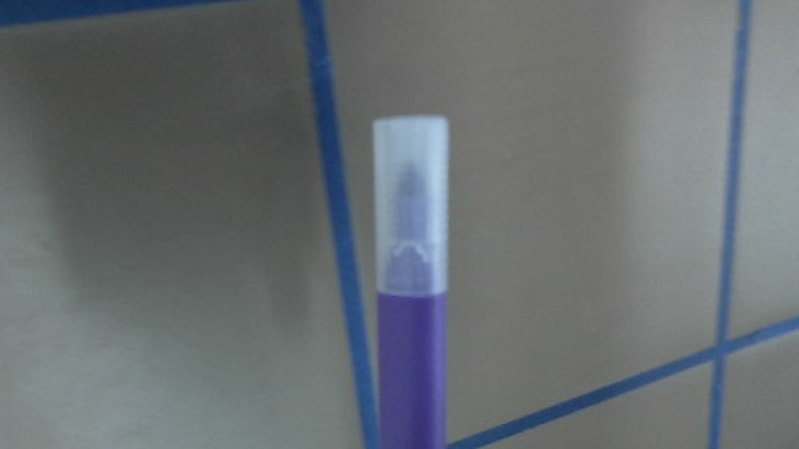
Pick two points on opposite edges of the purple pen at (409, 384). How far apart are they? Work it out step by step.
Actual span: about 1.5 cm
Endpoints: (379, 384), (445, 384)
Span in the image = 445 - 379 = 66 px
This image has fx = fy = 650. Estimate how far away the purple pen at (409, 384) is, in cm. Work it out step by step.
Distance = focal length * actual span / span in the image = 650 * 1.5 / 66 = 14.8 cm
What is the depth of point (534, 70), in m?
0.30
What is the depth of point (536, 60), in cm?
30.3
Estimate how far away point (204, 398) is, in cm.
29.3
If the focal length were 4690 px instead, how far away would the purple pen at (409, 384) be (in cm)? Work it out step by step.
Distance = focal length * actual span / span in the image = 4690 * 1.5 / 66 = 106.6 cm
